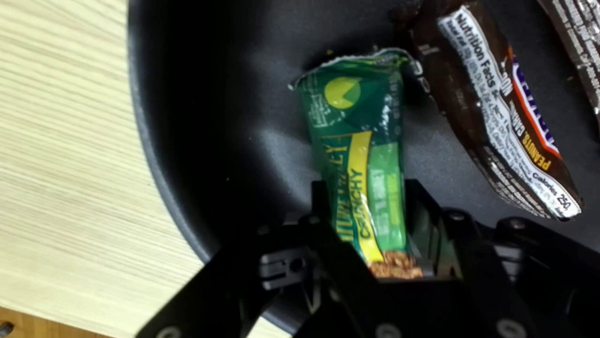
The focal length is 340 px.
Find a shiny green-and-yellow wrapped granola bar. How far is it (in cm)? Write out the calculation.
Pixel: (353, 117)
Edge pixels: (345, 56), (404, 254)
Size in the image = √((404 - 345)² + (254 - 56)²) = 207 px
Actual size ≈ 8.8 cm
Depth = focal length · actual size / size in the image = 340 · 8.8 / 207 = 14.5 cm
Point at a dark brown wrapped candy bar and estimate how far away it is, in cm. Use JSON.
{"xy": [497, 113], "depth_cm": 13.9}
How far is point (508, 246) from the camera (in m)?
0.11
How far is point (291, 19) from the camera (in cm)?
14.8
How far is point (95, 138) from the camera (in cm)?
19.4
